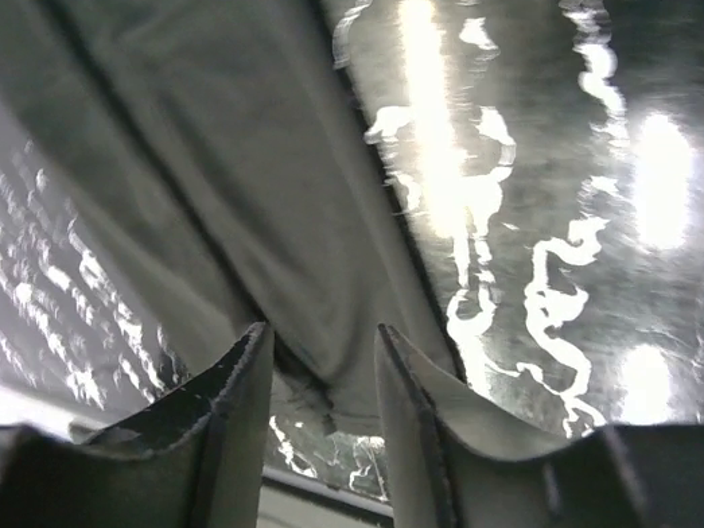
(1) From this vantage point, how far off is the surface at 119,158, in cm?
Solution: 30.8
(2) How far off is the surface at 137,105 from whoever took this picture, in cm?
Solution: 27.7
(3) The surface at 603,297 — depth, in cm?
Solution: 22.3
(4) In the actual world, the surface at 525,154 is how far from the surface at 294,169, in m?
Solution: 0.108
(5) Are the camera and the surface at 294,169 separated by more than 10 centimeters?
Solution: Yes.
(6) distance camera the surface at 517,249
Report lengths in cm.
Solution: 22.8
